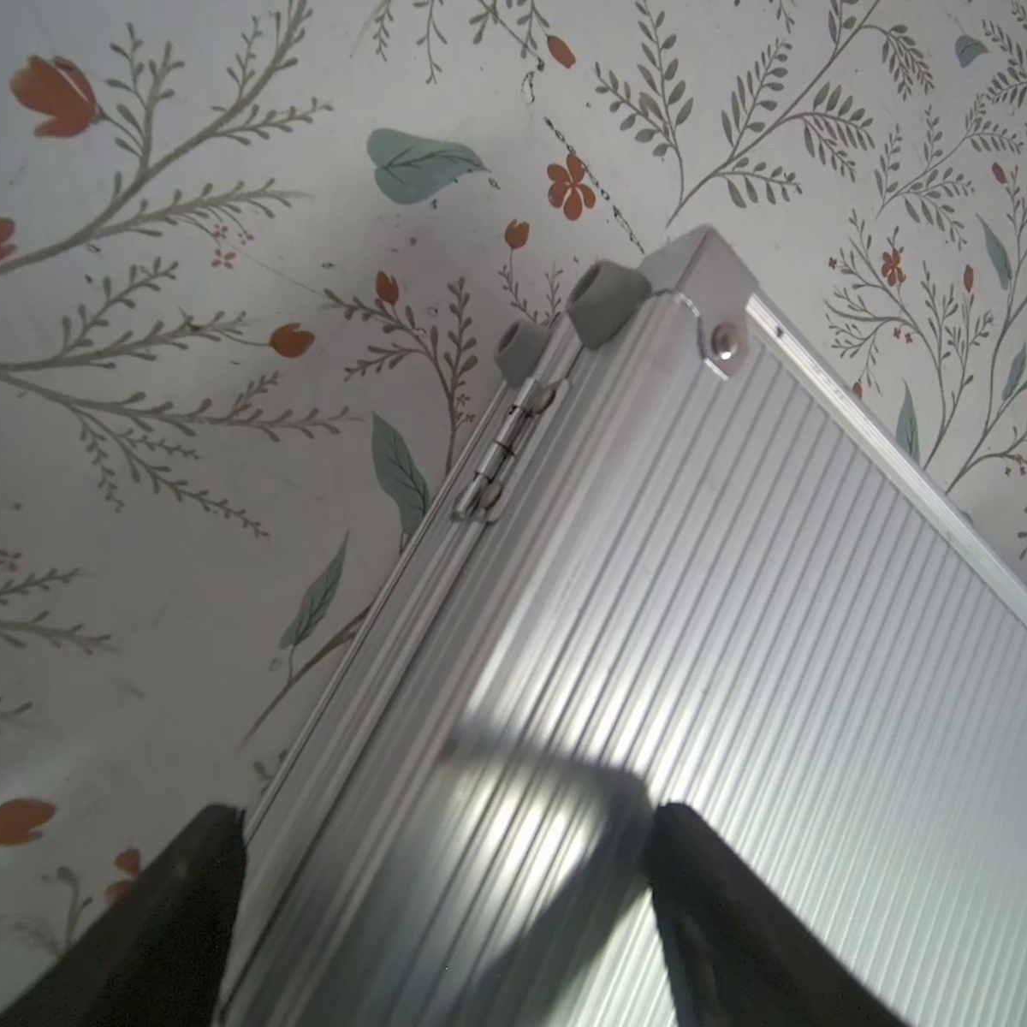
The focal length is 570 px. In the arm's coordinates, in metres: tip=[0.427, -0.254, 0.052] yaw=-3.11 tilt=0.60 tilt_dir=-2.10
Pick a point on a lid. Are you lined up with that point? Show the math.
Lid: pixel (784, 624)
Where the gripper would land, going straight down: (461, 833)
Gap right in the picture ~ 0.060 m
Gap up in the picture ~ 0.030 m
Picture right, in the arm's axes = (cos(yaw), sin(yaw)) = (cos(-3.11), sin(-3.11)) = (-1.000, -0.032)
Picture up, in the arm's axes = (-sin(yaw), cos(yaw)) = (0.032, -1.000)
Move = gap right * picture right + gap up * picture up = 0.060 * (-1.000, -0.032) + 0.030 * (0.032, -1.000) = (-0.059, -0.032) m
Target = tip + move = (0.427, -0.254) + (-0.059, -0.032) = (0.368, -0.286) m
Distance to move = sqrt((-0.059)**2 + (-0.032)**2) = 0.067 m
Lined up (within 0.02 m)? 0.067 >= 0.02, so no
